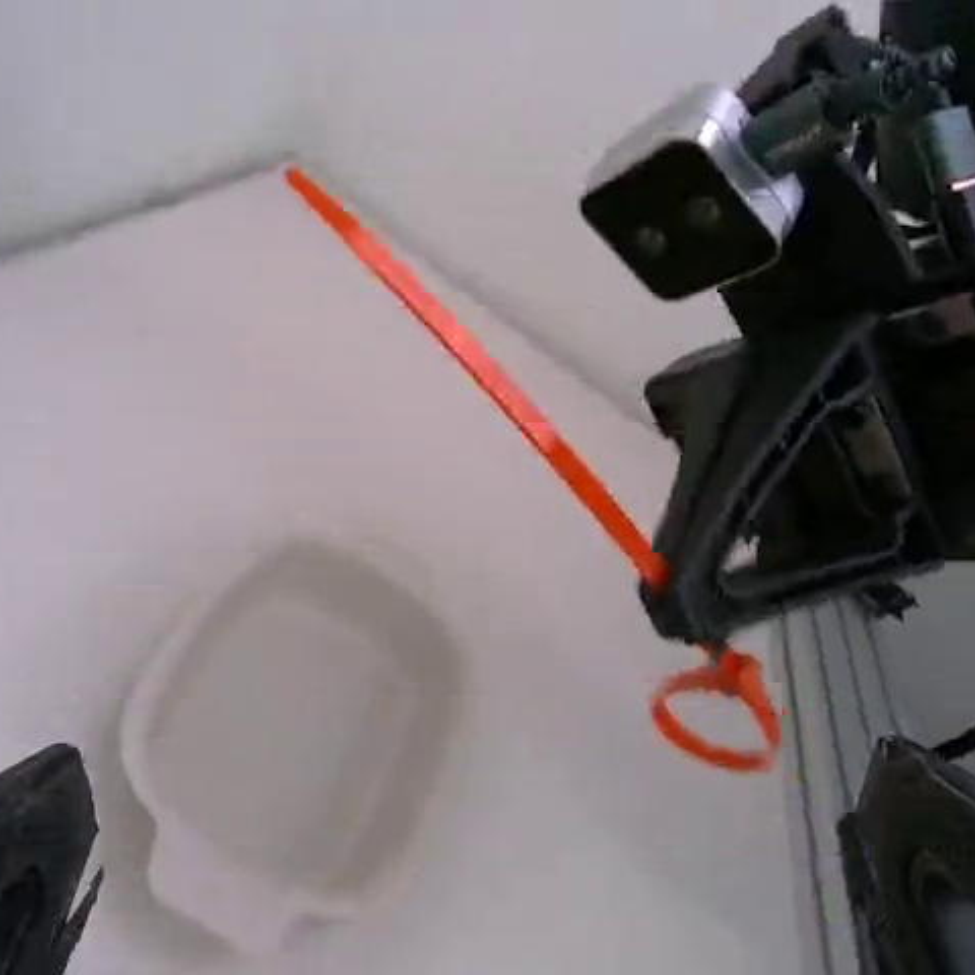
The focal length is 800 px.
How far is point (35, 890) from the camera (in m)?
0.083
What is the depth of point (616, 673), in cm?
58.0
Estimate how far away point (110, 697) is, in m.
0.358
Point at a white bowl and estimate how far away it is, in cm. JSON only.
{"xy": [297, 734], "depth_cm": 39.7}
